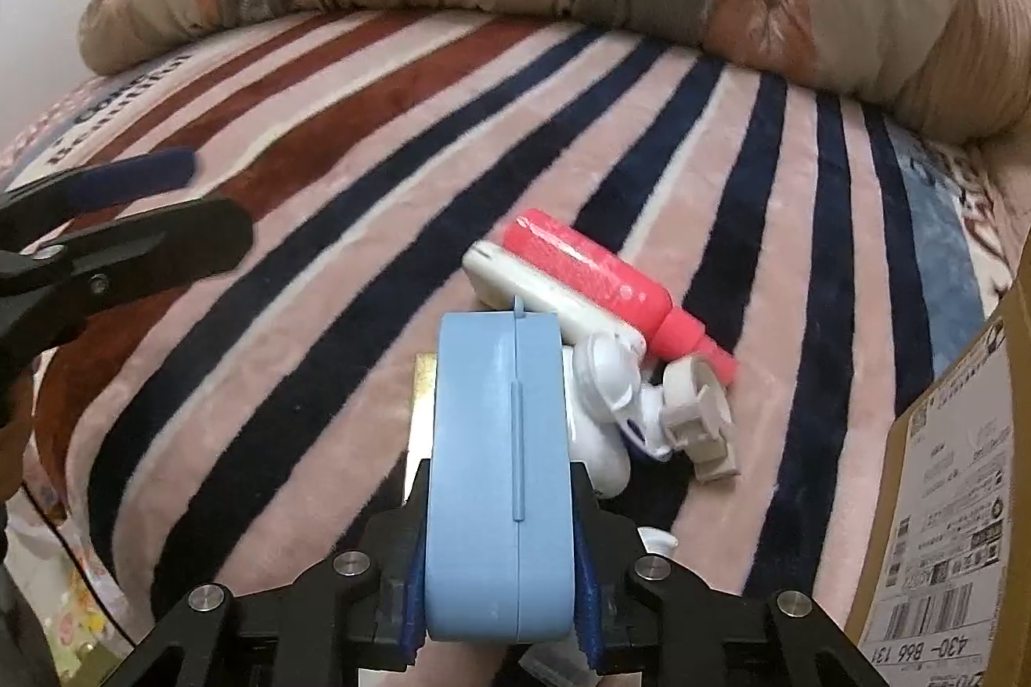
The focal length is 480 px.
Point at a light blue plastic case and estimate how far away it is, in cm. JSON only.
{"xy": [501, 498], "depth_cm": 9.1}
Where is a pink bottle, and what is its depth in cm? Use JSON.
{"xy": [535, 237], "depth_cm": 21.0}
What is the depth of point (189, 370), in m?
0.21
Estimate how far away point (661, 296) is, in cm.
19.3
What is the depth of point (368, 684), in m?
0.13
